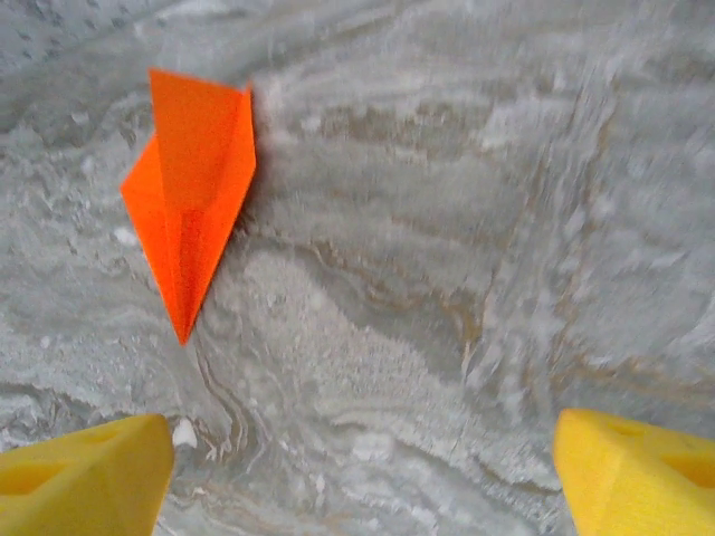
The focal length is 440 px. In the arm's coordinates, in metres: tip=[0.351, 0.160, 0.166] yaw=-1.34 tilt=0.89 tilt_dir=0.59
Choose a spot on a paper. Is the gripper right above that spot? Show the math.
Paper: at (193, 190)
Where the gripper would land: (480, 434)
Error right in the picture ≈ -0.181 m
Error up in the picture ≈ 0.171 m
Picture right, in the arm's axes = (cos(yaw), sin(yaw)) = (cos(-1.34), sin(-1.34)) = (0.229, -0.973)
Picture up, in the arm's axes = (-sin(yaw), cos(yaw)) = (0.973, 0.229)
Move = error right × picture right + error up × picture up = -0.181 × (0.229, -0.973) + 0.171 × (0.973, 0.229) = (0.125, 0.215) m
Target = tip + move = (0.351, 0.160) + (0.125, 0.215) = (0.476, 0.375) m
Distance to move = √(0.125² + 0.215²) = 0.249 m
Lined up (within 0.02 m)? 0.249 ≥ 0.02, so no
